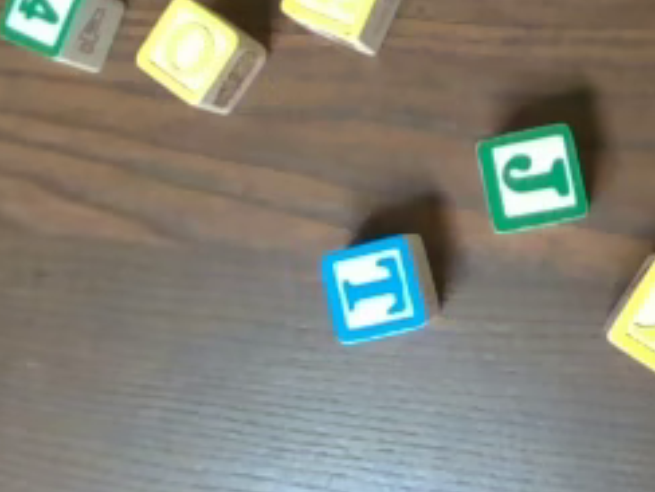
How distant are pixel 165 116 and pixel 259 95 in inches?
1.55

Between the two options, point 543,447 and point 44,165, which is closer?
point 543,447

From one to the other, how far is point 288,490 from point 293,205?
0.103m

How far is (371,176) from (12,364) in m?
0.165

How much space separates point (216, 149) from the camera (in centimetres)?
33.2

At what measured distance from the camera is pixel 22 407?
358mm

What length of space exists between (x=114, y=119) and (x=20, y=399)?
11.7 centimetres

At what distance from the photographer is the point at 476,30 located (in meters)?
0.304

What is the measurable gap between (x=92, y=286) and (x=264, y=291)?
71mm

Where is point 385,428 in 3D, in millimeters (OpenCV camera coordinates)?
(21, 64, 317)

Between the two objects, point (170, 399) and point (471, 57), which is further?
point (170, 399)

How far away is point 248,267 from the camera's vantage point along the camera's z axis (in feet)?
1.082

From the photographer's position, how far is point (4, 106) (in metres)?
0.358

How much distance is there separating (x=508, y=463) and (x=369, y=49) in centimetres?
15.1

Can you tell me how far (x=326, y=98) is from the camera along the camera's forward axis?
32.0 centimetres

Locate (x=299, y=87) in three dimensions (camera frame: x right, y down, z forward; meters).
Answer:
(-0.010, -0.060, 0.323)

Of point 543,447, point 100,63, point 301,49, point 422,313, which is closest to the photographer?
point 422,313

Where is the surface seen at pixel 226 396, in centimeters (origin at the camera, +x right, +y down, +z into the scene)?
(-3.7, 5.5, 33.3)

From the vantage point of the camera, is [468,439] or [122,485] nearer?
[468,439]

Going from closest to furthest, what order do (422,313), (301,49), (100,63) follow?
1. (422,313)
2. (301,49)
3. (100,63)

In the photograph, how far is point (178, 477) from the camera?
0.340m

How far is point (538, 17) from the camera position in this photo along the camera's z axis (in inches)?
11.71

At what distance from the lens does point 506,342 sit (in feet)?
0.997
